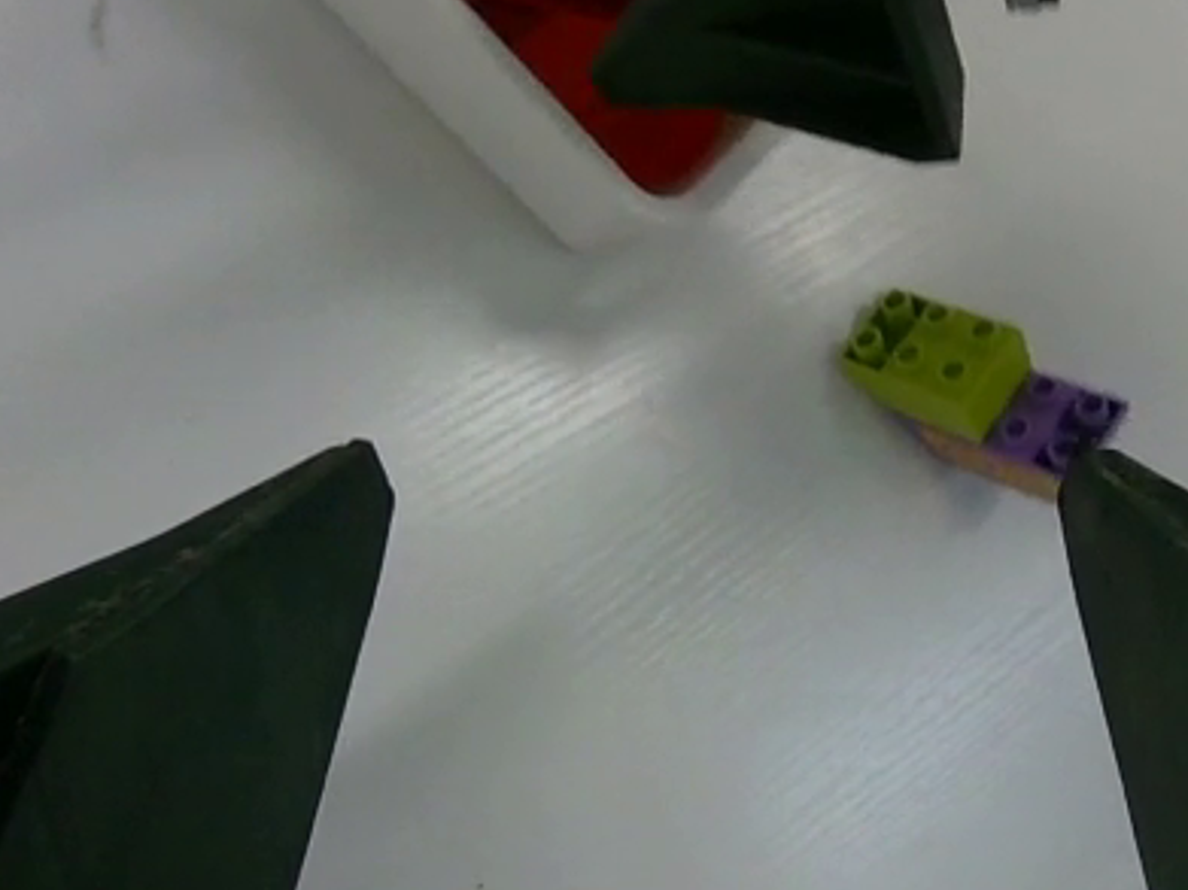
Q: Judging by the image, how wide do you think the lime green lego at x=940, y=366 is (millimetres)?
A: 35
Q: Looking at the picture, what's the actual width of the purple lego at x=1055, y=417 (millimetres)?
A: 29
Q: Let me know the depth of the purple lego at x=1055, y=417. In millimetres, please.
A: 349
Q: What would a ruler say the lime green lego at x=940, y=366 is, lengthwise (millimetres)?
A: 52
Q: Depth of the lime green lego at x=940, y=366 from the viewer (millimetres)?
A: 346
